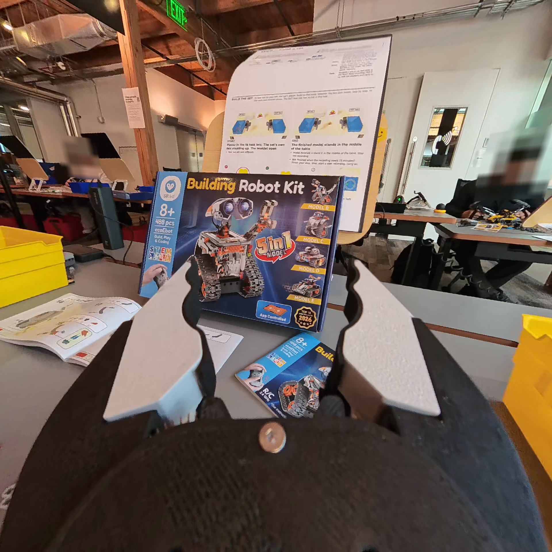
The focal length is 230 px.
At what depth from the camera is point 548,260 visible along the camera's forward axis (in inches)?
50.49

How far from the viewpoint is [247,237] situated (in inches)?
13.92

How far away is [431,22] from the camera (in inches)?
121.48

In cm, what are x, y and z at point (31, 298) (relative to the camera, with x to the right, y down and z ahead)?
(-45.2, 4.2, 42.9)

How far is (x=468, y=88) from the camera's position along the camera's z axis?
3219 millimetres

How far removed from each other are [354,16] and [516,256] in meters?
4.233

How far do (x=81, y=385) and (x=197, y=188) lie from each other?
37.1 cm

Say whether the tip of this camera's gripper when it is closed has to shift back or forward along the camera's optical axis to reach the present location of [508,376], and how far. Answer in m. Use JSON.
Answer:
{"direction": "forward", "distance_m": 0.136}

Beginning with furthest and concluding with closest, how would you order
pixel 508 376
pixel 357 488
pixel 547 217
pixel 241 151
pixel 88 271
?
pixel 547 217 → pixel 88 271 → pixel 241 151 → pixel 508 376 → pixel 357 488

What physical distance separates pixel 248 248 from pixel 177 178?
0.598 ft

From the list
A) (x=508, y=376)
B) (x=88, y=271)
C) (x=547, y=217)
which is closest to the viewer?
(x=508, y=376)

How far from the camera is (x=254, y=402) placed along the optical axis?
9.65 inches

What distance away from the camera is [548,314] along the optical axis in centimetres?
43.5

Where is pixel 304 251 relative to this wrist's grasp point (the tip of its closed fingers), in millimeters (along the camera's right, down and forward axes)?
(43, -21, 177)

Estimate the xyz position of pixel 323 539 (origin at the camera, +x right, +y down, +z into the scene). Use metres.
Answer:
(0.008, 0.043, 0.038)

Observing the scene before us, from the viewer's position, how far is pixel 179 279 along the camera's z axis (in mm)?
109

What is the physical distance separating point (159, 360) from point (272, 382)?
0.219 m

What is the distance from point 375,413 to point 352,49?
601mm

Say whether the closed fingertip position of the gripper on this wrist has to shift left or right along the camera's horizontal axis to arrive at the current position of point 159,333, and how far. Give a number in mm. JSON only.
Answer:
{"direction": "left", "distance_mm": 39}

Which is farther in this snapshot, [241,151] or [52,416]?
[241,151]

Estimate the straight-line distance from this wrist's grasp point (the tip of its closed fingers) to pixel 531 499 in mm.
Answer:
132

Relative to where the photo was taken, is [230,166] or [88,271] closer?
[230,166]

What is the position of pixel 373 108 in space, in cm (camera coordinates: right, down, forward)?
(15.7, -26.9, 37.2)

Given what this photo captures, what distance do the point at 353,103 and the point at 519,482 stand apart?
474 millimetres

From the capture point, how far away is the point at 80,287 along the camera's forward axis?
47.2cm

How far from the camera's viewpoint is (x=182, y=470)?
0.149 feet

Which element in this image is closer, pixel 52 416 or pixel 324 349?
pixel 52 416
